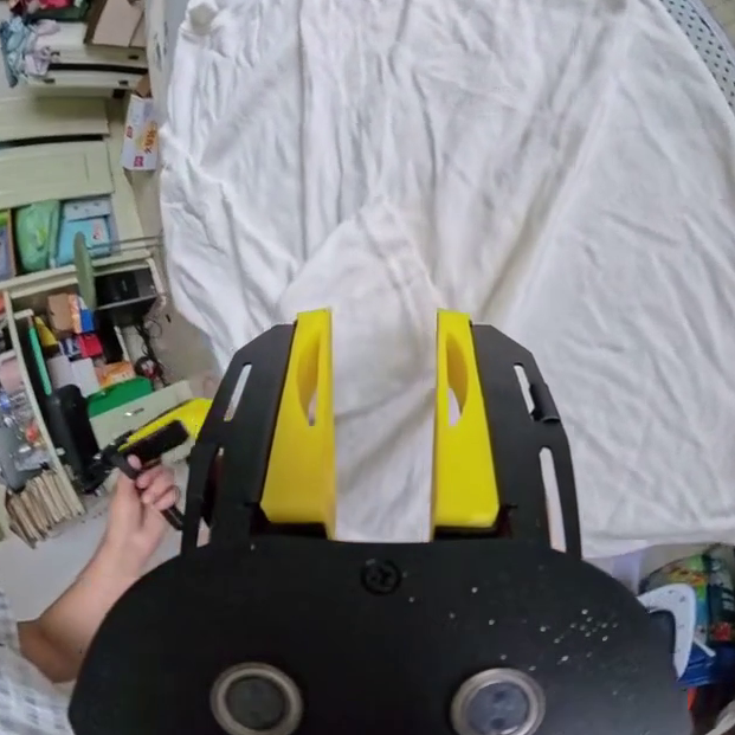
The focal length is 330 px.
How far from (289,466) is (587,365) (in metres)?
0.196

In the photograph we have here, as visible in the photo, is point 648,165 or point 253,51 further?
point 253,51

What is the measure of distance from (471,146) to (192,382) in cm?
225.7

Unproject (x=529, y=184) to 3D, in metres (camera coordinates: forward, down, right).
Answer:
(0.163, -0.107, 0.096)

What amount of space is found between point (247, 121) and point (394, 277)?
0.769ft

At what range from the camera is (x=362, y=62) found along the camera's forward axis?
0.612 feet

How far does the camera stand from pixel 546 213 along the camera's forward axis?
0.543 feet

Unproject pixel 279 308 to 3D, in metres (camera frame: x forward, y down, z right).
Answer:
(0.306, -0.054, -0.083)

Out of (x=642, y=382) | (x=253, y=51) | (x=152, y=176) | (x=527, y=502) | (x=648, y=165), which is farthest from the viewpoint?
(x=152, y=176)

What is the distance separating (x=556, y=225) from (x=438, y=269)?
8.3cm

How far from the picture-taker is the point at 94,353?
6.175ft

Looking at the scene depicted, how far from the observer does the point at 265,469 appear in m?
0.072

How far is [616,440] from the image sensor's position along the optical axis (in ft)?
0.623

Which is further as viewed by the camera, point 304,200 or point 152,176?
point 152,176

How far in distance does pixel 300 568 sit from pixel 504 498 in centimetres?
4.2

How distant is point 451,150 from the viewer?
18.1 cm

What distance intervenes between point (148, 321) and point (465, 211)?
2.637 metres

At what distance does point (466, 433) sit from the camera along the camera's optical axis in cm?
7.6

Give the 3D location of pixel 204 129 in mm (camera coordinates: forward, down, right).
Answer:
(314, -280, -206)

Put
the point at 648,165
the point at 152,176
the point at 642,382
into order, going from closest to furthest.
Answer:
the point at 648,165, the point at 642,382, the point at 152,176

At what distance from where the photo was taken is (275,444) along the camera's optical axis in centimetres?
7.7

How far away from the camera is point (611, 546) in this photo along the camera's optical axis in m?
0.219

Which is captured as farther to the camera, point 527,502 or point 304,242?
point 304,242
